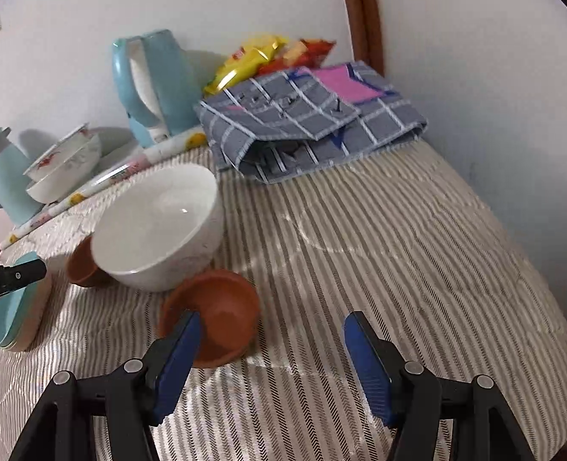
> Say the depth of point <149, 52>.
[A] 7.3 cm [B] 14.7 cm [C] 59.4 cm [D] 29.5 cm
D
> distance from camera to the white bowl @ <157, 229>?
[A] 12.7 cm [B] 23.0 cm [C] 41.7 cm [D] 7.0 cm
B
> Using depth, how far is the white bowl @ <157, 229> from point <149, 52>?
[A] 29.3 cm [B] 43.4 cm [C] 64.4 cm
A
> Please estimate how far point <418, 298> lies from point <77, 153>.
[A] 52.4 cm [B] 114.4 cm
A
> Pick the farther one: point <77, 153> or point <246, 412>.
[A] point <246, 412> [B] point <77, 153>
B
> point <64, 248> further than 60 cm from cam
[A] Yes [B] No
B
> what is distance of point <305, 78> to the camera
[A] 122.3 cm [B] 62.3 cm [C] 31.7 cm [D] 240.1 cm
C
